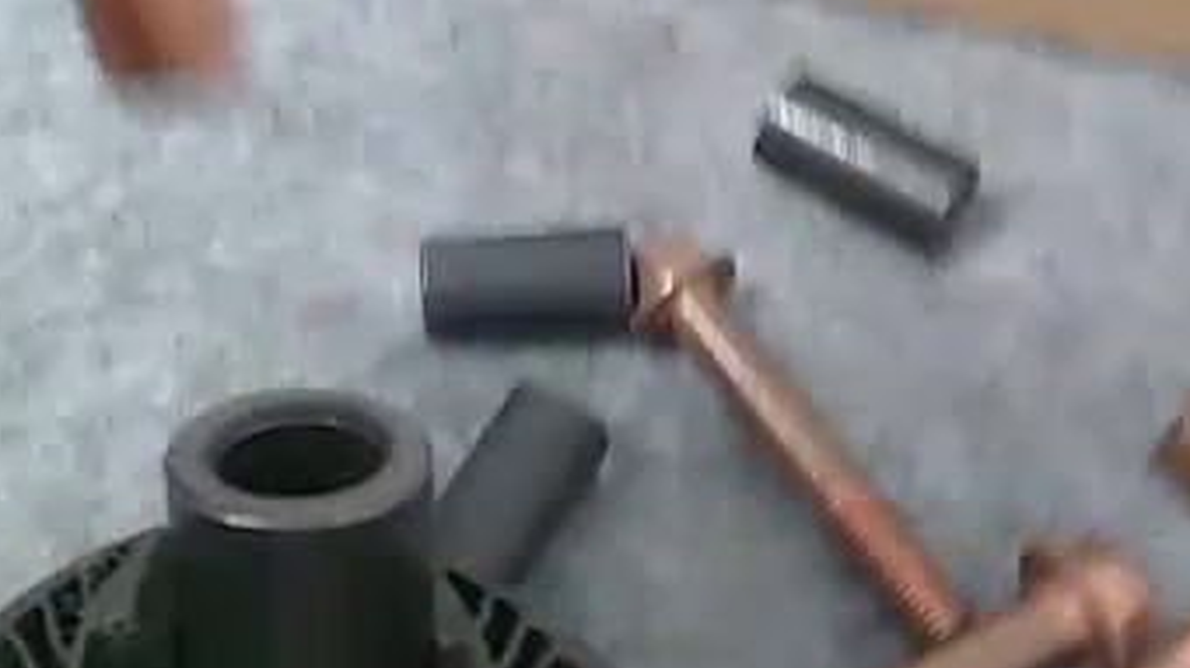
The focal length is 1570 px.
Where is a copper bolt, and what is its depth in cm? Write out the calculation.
Position in the image: (680, 281)
Endpoints: (638, 246), (968, 613)
Size in the image = √((968 - 638)² + (613 - 246)²) = 494 px
Physical size ≈ 7.5 cm
Distance = focal length · physical size / size in the image = 1570 · 7.5 / 494 = 23.8 cm
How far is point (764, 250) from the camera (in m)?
0.272
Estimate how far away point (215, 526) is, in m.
0.115
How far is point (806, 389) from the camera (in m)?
0.258
